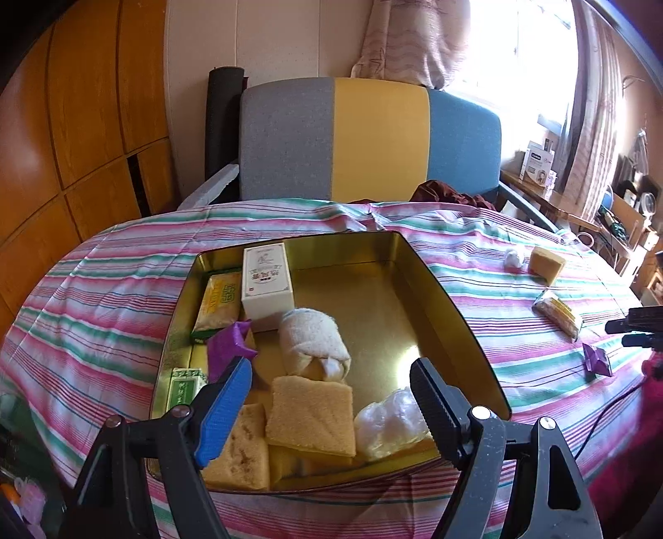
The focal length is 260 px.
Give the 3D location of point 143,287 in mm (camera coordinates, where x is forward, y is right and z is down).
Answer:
(330, -298, -4)

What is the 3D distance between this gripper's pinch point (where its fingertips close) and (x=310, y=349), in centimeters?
7.3

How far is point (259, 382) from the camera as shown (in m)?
0.228

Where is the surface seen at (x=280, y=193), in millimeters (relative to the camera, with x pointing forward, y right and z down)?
(957, -195, -387)

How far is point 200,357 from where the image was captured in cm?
24.3

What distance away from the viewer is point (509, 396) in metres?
0.195

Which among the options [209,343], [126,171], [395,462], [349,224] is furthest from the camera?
[126,171]

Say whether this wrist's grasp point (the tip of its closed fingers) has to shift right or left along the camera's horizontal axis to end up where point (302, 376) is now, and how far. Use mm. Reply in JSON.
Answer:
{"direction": "left", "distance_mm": 22}

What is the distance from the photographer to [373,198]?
3.149 feet

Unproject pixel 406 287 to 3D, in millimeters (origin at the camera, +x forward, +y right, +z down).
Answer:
(328, 103, -4)

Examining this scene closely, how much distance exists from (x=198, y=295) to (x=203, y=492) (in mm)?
282

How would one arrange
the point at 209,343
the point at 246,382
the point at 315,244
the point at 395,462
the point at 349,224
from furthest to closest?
1. the point at 349,224
2. the point at 315,244
3. the point at 209,343
4. the point at 395,462
5. the point at 246,382

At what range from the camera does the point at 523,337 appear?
266 millimetres

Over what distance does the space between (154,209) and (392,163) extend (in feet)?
3.550

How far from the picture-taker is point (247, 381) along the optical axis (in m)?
0.106

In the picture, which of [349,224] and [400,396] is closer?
[400,396]

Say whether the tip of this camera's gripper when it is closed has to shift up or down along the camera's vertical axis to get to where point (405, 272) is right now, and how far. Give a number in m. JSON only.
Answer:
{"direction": "up", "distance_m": 0.059}

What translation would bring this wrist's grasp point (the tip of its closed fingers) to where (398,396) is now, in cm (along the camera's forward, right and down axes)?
(4.2, 5.1, 4.4)

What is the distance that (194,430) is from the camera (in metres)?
0.064

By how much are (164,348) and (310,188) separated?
0.883 metres

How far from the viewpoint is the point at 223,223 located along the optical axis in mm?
464

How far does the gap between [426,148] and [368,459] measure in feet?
3.369

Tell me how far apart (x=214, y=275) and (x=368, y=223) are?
27.5 cm

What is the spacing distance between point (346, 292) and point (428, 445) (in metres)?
0.204

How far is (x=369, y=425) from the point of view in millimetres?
163

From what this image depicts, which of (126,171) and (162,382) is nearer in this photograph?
(162,382)

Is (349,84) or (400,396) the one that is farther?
(349,84)
